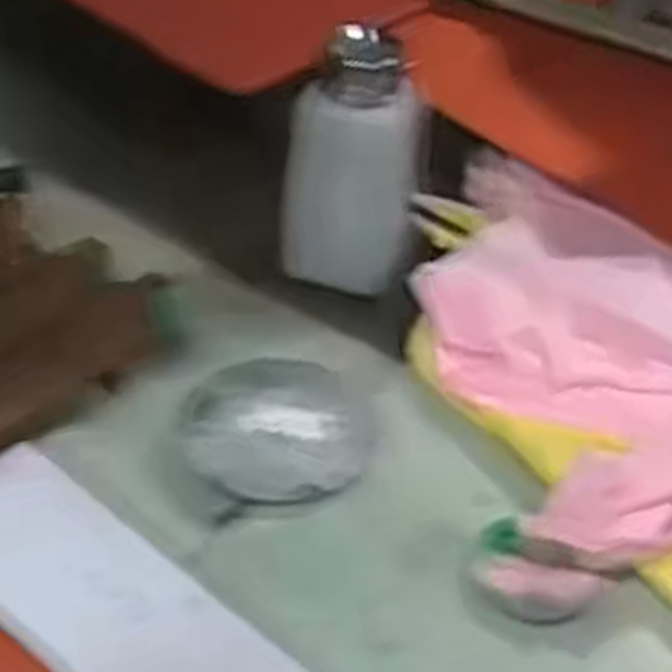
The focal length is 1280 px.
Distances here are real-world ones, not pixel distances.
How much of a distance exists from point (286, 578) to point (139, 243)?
0.760 feet

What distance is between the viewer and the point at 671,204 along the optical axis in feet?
2.216

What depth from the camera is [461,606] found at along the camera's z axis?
505 mm

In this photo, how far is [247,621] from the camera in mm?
495

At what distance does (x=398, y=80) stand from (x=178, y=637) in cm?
27.2

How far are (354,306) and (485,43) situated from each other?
0.242 meters

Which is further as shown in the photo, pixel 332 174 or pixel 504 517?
pixel 332 174

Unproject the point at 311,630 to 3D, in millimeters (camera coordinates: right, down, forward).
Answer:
(-9, 111, 495)

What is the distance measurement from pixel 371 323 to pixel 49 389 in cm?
16.2

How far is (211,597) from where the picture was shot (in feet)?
1.650

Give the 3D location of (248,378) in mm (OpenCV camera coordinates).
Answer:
(-40, 19, 598)

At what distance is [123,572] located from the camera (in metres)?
0.510

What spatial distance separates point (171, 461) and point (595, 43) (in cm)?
41.4

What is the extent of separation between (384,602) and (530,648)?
59mm

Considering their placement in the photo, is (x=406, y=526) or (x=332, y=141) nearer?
(x=406, y=526)

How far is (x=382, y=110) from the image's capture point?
1.967 ft

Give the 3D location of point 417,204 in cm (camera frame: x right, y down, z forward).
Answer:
(4.2, -6.8, 66.3)

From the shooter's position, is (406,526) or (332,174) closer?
(406,526)

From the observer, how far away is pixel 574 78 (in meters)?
0.776

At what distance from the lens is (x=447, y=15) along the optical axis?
816mm

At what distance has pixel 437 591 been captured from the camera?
20.06 inches
